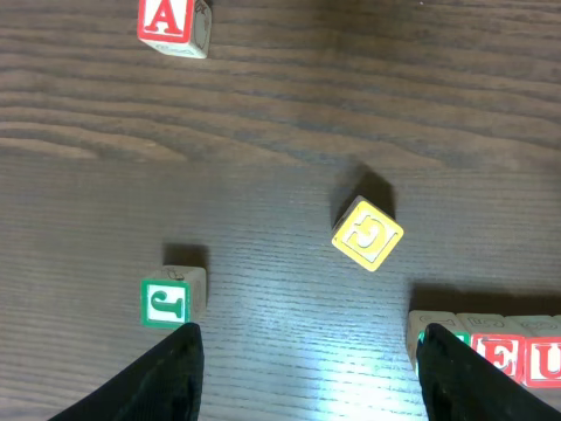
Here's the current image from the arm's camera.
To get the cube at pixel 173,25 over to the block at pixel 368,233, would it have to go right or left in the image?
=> right
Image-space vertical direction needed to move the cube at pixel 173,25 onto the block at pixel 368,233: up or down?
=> down
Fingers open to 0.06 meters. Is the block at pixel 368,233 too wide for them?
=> no
